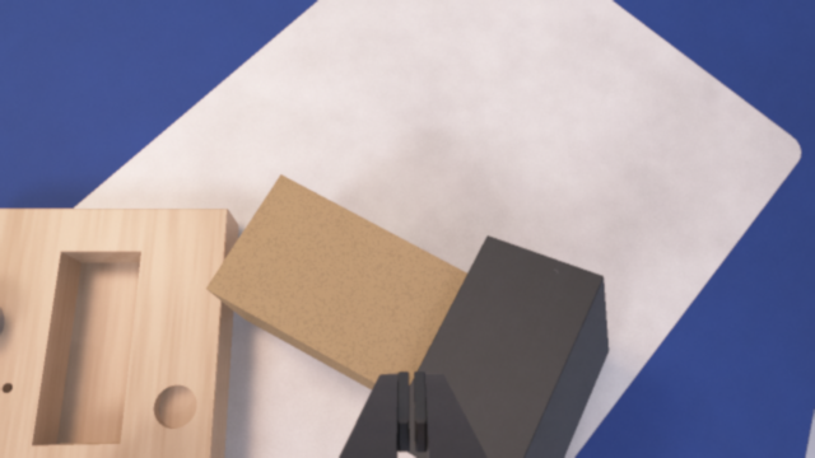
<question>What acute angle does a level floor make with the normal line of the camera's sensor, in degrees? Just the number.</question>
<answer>73</answer>
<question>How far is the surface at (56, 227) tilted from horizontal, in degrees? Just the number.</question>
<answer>0</answer>
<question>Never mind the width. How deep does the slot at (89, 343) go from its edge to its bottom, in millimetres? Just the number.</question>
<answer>21</answer>
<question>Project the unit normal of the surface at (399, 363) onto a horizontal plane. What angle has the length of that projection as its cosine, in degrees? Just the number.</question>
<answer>90</answer>
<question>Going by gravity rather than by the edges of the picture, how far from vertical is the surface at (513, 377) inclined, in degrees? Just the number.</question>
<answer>66</answer>
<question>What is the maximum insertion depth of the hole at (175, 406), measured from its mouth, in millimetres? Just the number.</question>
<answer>7</answer>
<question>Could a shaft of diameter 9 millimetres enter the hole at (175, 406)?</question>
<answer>Yes.</answer>
